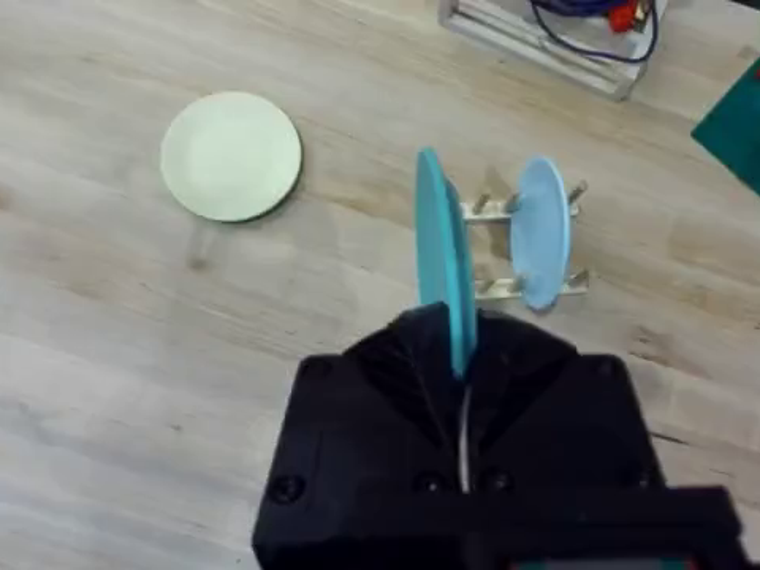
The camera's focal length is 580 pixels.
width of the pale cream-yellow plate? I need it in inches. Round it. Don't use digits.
five inches
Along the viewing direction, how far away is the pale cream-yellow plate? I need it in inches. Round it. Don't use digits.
nineteen inches
